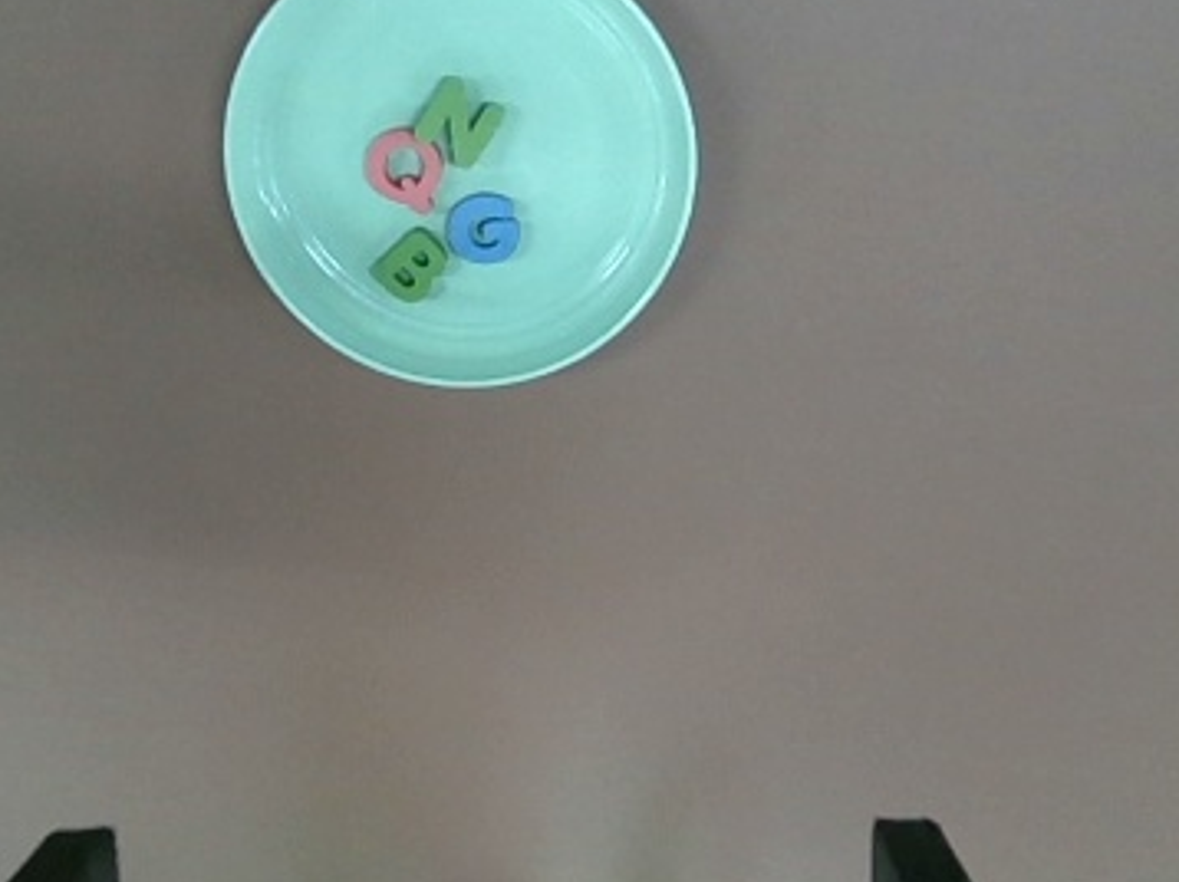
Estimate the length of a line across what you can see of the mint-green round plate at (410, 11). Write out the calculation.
Real span ≈ 19.6 cm
Edge pixels: (225, 154), (693, 154)
Span in pixels = 693 - 225 = 468 px
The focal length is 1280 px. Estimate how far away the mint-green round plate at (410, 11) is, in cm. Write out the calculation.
Distance = focal length · real span / span in pixels = 1280 · 19.6 / 468 = 53.6 cm
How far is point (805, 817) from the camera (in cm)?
69.5
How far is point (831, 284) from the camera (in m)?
0.579
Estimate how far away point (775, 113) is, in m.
0.551
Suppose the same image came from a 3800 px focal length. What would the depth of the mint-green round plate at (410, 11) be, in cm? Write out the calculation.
Distance = focal length · real span / span in pixels = 3800 · 19.6 / 468 = 159.1 cm
